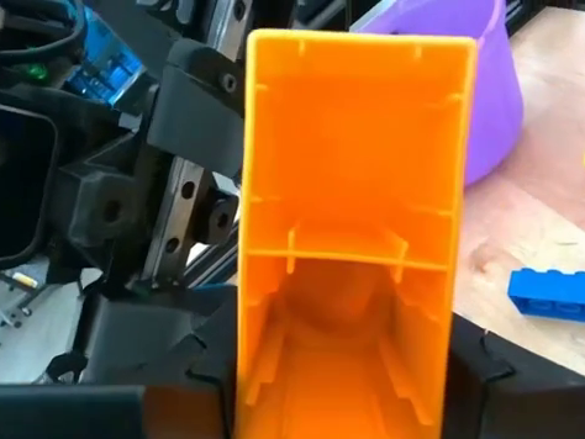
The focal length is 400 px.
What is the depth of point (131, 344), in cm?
11.9
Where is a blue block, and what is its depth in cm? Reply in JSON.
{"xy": [580, 296], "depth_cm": 24.3}
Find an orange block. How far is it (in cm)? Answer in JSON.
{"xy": [380, 313], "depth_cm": 9.8}
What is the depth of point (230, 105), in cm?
11.1
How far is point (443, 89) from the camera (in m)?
0.06
